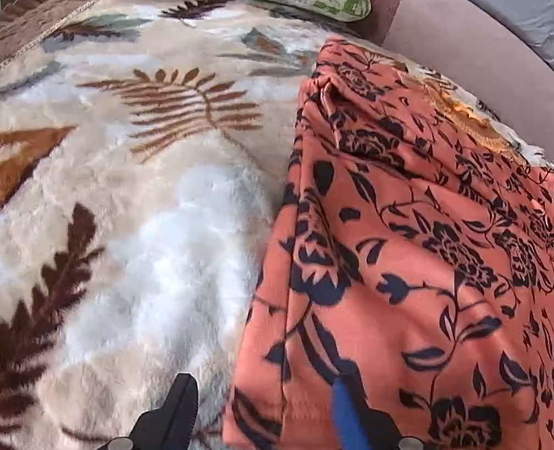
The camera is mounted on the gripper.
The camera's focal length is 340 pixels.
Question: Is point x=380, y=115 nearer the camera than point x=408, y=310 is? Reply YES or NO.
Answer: NO

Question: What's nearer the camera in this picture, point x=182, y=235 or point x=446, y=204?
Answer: point x=182, y=235

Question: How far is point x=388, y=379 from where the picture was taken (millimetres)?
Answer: around 149 mm

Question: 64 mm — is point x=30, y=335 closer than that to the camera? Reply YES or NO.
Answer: NO

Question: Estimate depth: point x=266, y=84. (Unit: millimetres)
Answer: around 310 mm

